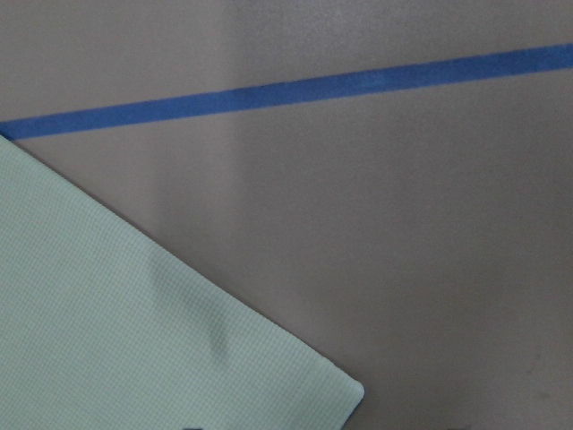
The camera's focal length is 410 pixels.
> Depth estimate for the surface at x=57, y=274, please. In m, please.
roughly 0.205 metres
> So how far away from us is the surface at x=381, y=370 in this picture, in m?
roughly 0.183 metres
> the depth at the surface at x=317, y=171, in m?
roughly 0.185 metres
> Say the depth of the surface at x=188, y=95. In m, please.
roughly 0.193 metres
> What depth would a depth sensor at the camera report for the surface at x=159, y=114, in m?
roughly 0.195 metres
